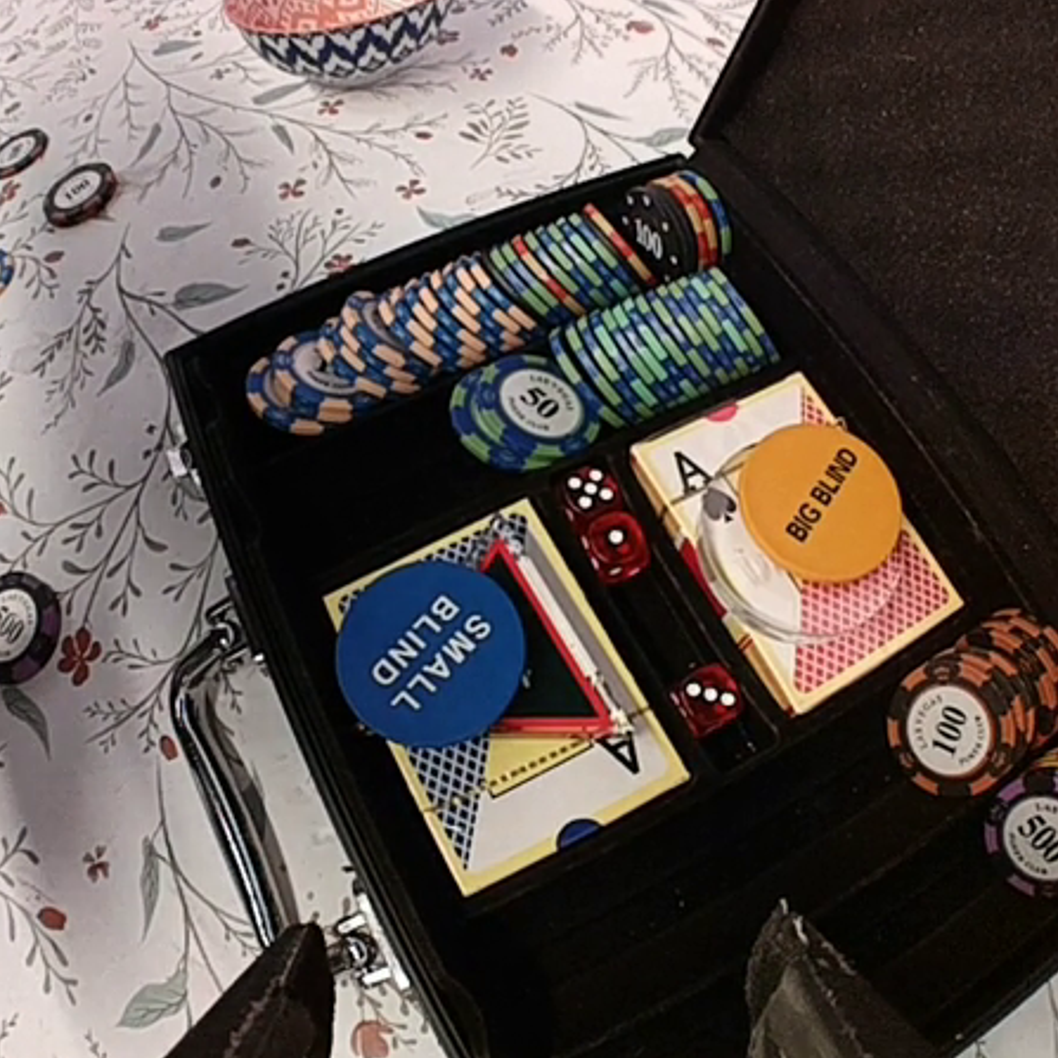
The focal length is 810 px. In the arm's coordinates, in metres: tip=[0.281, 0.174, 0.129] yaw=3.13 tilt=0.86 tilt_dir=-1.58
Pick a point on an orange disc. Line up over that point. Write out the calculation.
Orange disc: at (820, 500)
Spot straight below the gripper: (547, 921)
Gap right in the picture ~ 0.078 m
Gap up in the picture ~ 0.106 m
Picture right, in the arm's axes = (cos(yaw), sin(yaw)) = (cos(3.13), sin(3.13)) = (-1.000, 0.012)
Picture up, in the arm's axes = (-sin(yaw), cos(yaw)) = (-0.012, -1.000)
Move = gap right * picture right + gap up * picture up = 0.078 * (-1.000, 0.012) + 0.106 * (-0.012, -1.000) = (-0.079, -0.105) m
Target = tip + move = (0.281, 0.174) + (-0.079, -0.105) = (0.202, 0.069) m
Distance to move = sqrt((-0.079)**2 + (-0.105)**2) = 0.131 m
Lined up to begin with (within 0.02 m)? 0.131 >= 0.02, so no
